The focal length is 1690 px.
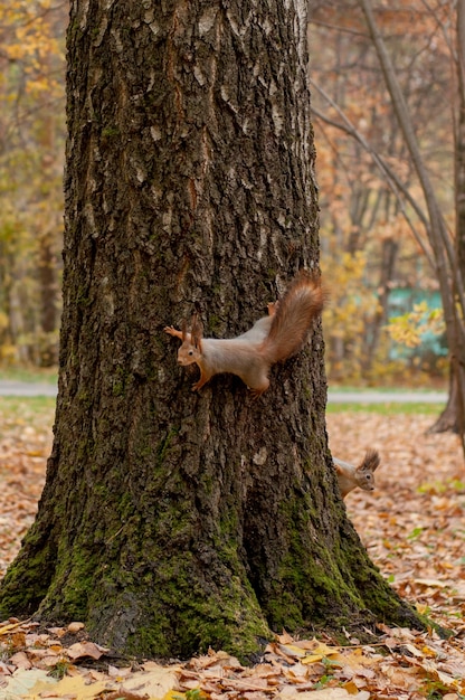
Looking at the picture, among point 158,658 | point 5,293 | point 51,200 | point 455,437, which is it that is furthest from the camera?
point 5,293

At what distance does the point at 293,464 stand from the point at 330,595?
1.77 ft

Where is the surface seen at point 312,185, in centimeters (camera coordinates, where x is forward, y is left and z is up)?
(702, -33, 69)

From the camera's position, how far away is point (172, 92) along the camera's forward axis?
20.6ft

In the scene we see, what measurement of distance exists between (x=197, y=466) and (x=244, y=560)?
465mm

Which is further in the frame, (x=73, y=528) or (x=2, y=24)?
(x=2, y=24)

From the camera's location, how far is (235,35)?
251 inches

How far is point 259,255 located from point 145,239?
1.61 ft

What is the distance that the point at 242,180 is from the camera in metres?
6.43

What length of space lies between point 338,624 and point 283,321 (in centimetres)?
121

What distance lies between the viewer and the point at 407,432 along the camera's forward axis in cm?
2450

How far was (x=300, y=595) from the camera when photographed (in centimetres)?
664

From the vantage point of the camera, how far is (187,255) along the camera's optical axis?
20.6 ft

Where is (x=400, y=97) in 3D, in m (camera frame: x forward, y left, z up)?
(13.90, -1.39, 2.08)

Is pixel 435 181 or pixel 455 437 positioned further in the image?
pixel 435 181

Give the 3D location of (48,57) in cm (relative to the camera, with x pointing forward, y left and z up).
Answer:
(2981, 325, 516)

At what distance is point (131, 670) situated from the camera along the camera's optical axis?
5687mm

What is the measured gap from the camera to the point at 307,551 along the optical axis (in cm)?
673

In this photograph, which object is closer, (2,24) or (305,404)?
(305,404)

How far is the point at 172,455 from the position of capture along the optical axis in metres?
6.25

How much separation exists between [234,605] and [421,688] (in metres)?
0.79

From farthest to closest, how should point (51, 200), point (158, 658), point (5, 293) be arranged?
1. point (5, 293)
2. point (51, 200)
3. point (158, 658)

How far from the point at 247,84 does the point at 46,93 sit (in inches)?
829
